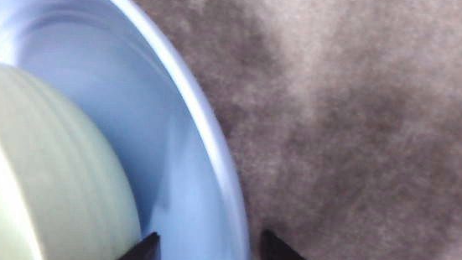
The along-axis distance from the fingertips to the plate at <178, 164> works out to 0.014 metres.
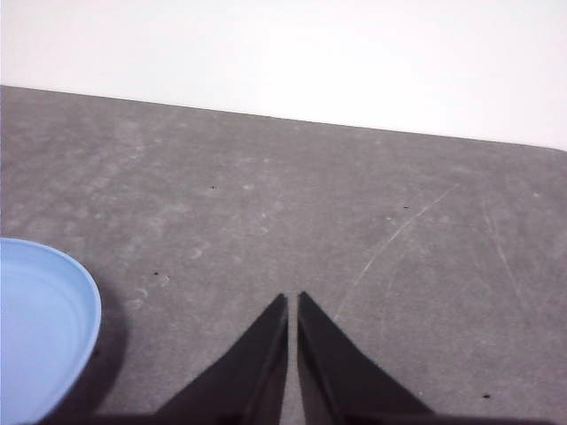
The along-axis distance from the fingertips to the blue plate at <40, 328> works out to 0.113 metres.
